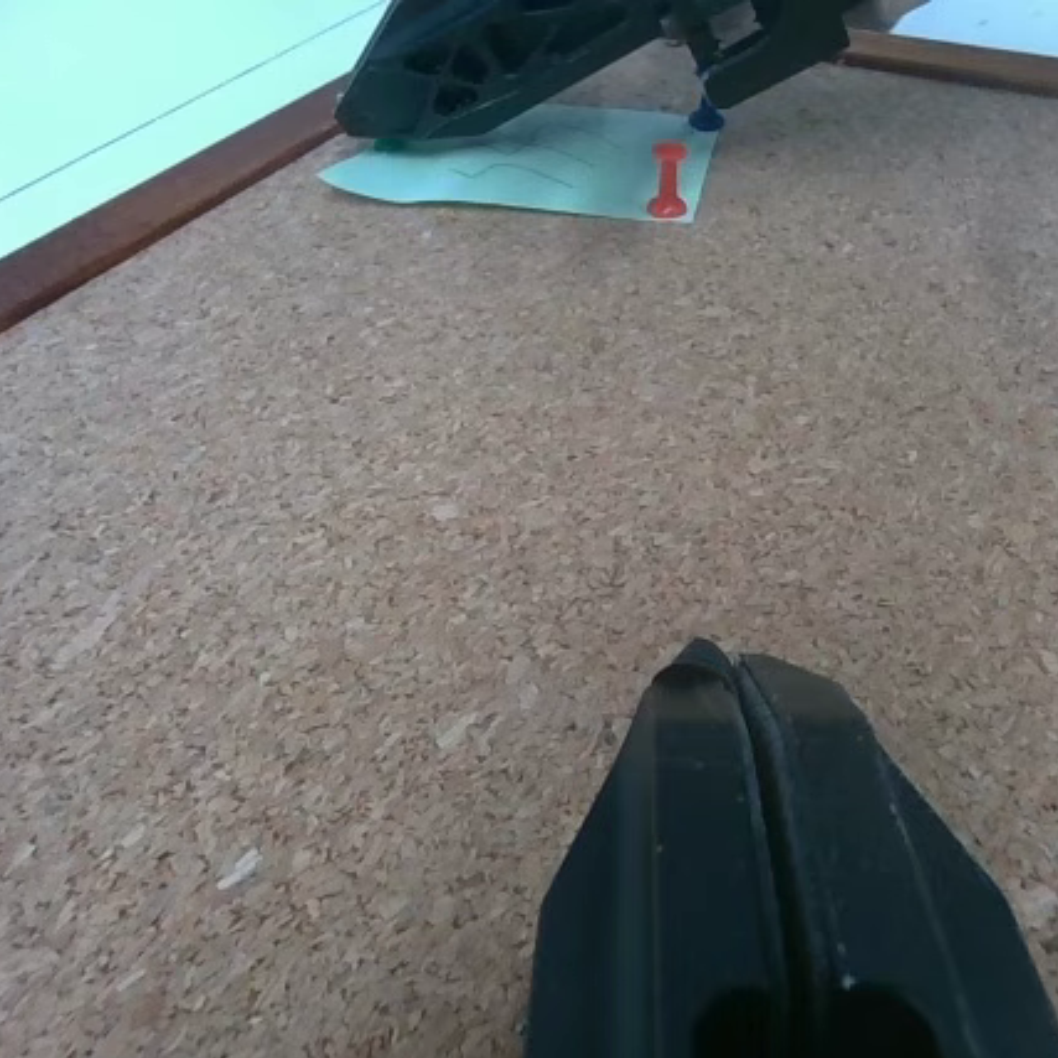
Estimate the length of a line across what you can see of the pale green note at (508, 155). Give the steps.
True span ≈ 7.1 cm
Edge pixels: (375, 146), (706, 169)
Span in pixels = √((706 - 375)² + (169 - 146)²) = 332 px
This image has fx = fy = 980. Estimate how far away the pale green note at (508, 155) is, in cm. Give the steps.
Depth = focal length × true span / span in pixels = 980 × 7.1 / 332 = 21.0 cm
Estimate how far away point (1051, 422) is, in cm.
14.1
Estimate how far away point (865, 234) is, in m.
0.179
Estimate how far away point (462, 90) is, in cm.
19.7
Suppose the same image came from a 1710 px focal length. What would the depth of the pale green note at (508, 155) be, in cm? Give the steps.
Depth = focal length × true span / span in pixels = 1710 × 7.1 / 332 = 36.6 cm
